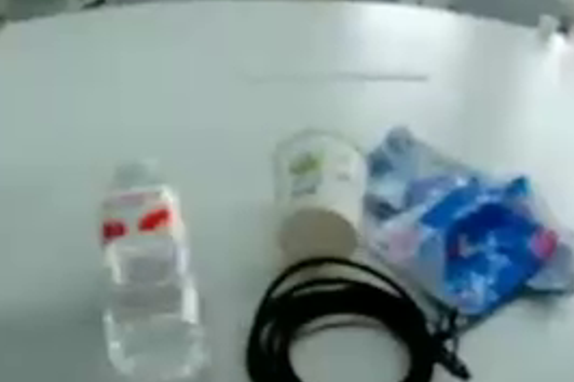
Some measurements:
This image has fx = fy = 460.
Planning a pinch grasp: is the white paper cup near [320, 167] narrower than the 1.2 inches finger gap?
No
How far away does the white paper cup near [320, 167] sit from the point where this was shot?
11.7 inches
